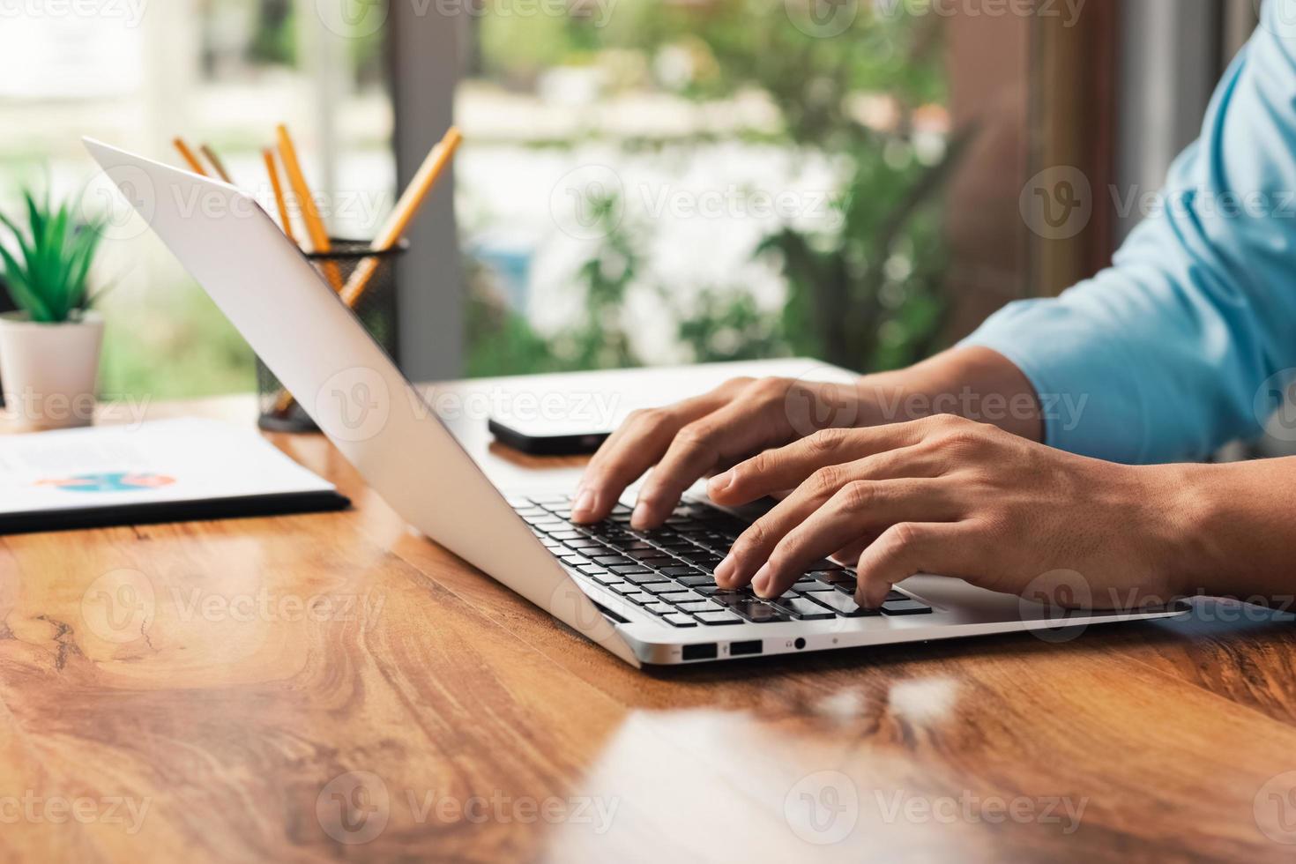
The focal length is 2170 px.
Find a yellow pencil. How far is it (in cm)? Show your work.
Position in the image: (394, 227)
Opposite edges: (278, 411), (457, 129)
Span in pixels = √((457 − 278)² + (411 − 129)²) = 334 px
Actual span ≈ 17.1 cm
Distance = focal length × actual span / span in pixels = 2170 × 17.1 / 334 = 111.1 cm
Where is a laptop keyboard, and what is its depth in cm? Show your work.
Position in the image: (688, 569)
Opposite edges: (510, 502), (929, 612)
Span in pixels = √((929 − 510)² + (612 − 502)²) = 433 px
Actual span ≈ 15.9 cm
Distance = focal length × actual span / span in pixels = 2170 × 15.9 / 433 = 79.7 cm
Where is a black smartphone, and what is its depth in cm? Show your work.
Position in the image: (547, 438)
Opposite edges: (490, 432), (604, 441)
Span in pixels = √((604 − 490)² + (441 − 432)²) = 114 px
Actual span ≈ 5.6 cm
Distance = focal length × actual span / span in pixels = 2170 × 5.6 / 114 = 106.6 cm
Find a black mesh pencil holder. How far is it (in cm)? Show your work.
Position in the image: (366, 309)
Opposite edges: (269, 430), (402, 240)
Span in pixels = √((402 − 269)² + (430 − 240)²) = 232 px
Actual span ≈ 12.1 cm
Distance = focal length × actual span / span in pixels = 2170 × 12.1 / 232 = 113.2 cm
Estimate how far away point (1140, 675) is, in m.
0.715
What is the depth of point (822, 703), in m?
0.693
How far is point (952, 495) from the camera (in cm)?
75.5
